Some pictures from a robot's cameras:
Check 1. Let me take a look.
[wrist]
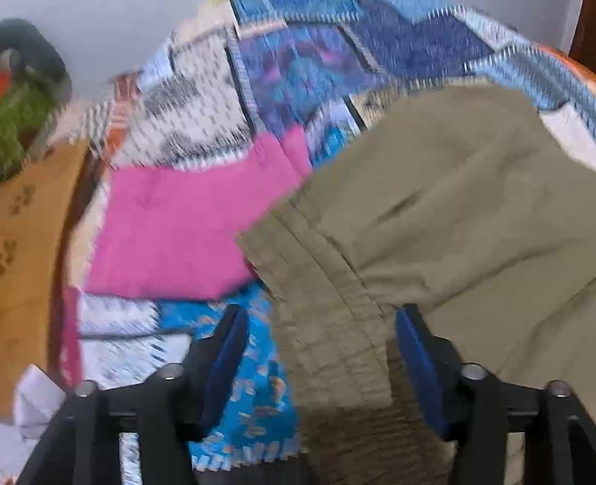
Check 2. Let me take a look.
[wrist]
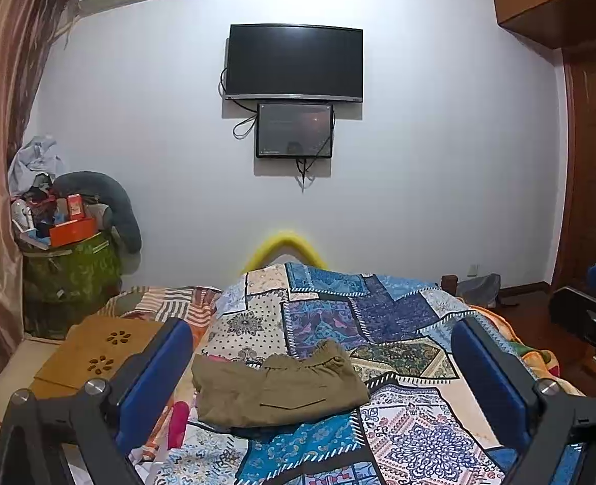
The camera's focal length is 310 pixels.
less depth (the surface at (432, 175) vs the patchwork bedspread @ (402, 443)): The patchwork bedspread @ (402, 443).
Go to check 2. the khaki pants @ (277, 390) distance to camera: 52.5 cm.
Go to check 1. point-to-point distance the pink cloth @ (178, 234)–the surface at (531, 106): 42.6 cm.
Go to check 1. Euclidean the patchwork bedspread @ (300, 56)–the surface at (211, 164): 21.8 cm.
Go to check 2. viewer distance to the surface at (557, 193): 184.4 cm.
